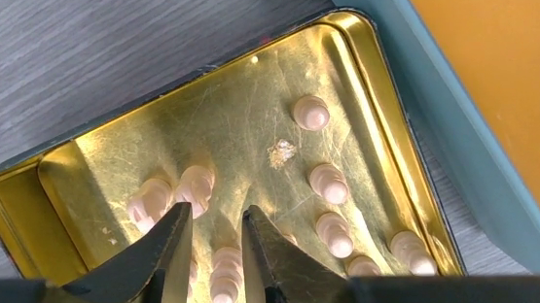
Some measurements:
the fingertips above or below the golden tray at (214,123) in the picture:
Below.
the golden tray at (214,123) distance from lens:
20.8 cm.
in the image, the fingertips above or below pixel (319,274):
Above.
